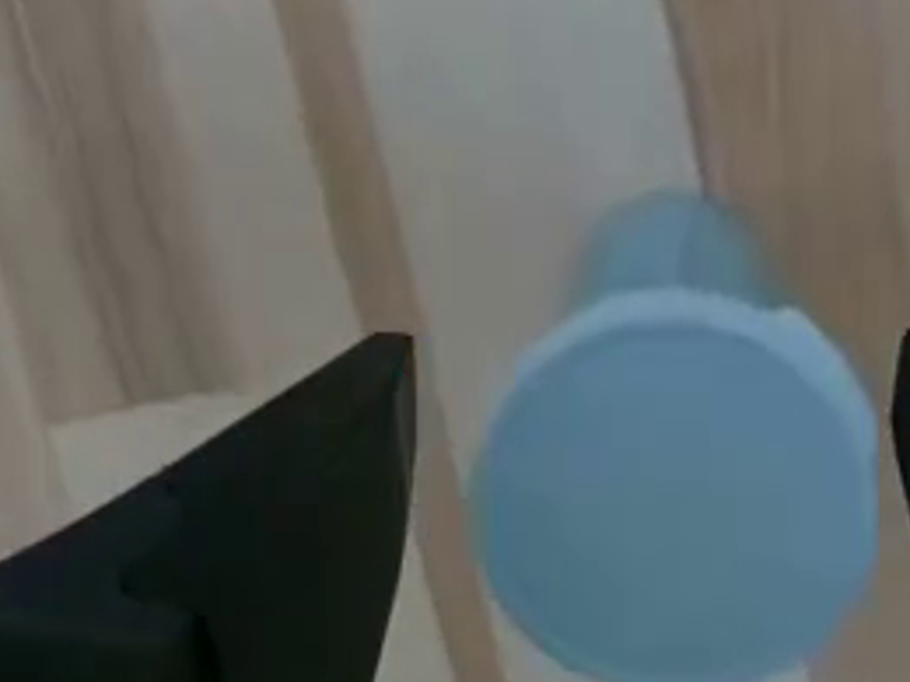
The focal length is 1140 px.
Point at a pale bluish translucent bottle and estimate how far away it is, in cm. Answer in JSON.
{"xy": [673, 480], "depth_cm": 7.1}
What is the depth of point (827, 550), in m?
0.070
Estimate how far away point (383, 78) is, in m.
0.134
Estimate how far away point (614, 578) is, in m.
0.072
